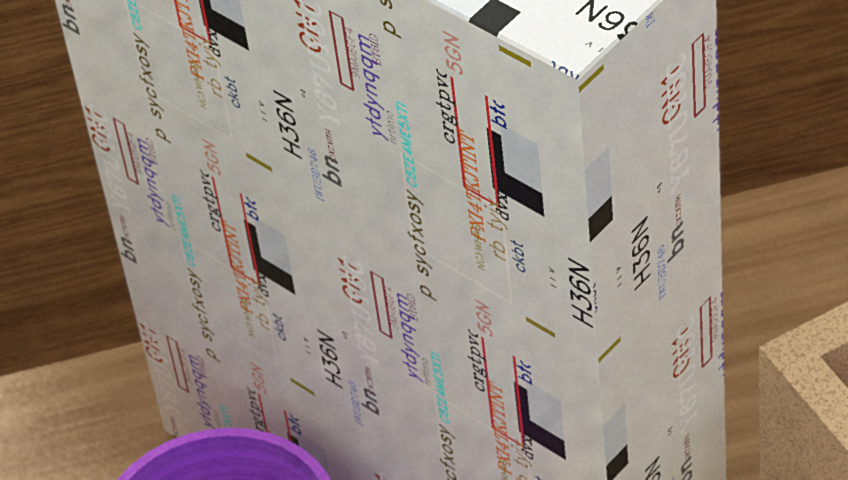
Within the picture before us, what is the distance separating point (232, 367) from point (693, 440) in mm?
161

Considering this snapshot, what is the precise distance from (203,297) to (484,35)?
0.746ft

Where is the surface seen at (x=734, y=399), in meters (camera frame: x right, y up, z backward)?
(0.103, -0.053, -0.973)

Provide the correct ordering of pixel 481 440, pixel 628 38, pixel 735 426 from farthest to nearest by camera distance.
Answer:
pixel 735 426 > pixel 481 440 > pixel 628 38

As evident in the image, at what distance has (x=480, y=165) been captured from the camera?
73.4cm

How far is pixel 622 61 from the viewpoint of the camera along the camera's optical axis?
2.271ft

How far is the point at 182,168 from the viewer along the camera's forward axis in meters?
0.849

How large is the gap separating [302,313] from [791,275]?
22.0 centimetres

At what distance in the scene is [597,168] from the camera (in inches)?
27.84

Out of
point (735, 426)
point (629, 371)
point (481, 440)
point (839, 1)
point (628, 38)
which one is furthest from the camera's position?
point (839, 1)

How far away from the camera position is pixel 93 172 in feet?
3.907

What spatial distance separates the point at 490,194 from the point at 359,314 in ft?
0.341

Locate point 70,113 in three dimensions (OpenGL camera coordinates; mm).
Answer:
(-140, 50, -1164)

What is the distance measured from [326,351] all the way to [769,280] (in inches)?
8.11

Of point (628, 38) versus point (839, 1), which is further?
point (839, 1)

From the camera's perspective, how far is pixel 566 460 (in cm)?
80.4

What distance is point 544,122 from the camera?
70.1 cm

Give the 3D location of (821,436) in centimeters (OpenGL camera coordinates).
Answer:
(11.1, -5.5, -82.0)

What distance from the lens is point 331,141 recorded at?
77.8cm

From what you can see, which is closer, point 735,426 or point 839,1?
point 735,426

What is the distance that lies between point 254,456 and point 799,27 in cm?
42.8

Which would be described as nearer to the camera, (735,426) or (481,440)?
(481,440)

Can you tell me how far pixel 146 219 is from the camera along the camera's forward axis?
0.888m
